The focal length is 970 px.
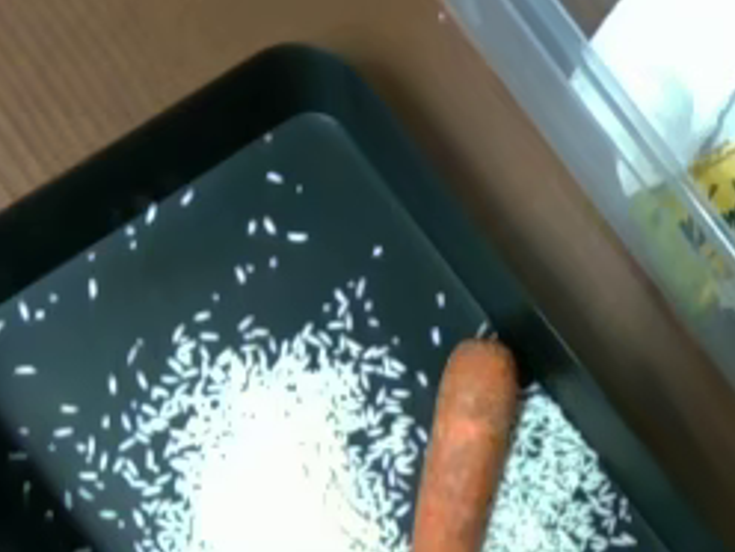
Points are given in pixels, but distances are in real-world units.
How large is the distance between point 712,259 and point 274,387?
167mm

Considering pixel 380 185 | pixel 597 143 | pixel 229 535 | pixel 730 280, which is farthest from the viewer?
pixel 380 185

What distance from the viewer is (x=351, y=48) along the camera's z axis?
39.8 centimetres

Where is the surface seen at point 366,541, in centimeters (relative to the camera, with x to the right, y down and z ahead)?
(0.1, 9.6, 35.3)

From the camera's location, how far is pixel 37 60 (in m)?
0.401

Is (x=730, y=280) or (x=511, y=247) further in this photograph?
(x=511, y=247)

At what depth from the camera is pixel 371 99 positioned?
35.2cm

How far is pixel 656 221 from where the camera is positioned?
32.3 centimetres

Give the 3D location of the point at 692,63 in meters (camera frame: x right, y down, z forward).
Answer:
(0.125, -0.083, 0.360)

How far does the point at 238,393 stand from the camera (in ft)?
1.205

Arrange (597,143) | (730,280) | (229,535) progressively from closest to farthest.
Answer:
(730,280)
(597,143)
(229,535)

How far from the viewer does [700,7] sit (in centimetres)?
36.7

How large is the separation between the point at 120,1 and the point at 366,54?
9.5 cm

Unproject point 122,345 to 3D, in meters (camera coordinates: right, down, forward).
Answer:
(-0.085, 0.026, 0.373)

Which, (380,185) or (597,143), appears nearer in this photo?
(597,143)

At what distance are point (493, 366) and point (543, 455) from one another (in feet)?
0.151

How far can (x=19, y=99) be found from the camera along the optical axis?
1.305ft

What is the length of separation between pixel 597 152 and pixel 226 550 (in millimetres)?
192

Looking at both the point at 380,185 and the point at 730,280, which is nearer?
the point at 730,280

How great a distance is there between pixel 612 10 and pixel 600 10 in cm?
2.2

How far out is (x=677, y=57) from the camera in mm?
361

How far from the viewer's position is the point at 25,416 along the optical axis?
369 millimetres

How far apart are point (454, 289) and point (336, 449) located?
0.074 metres
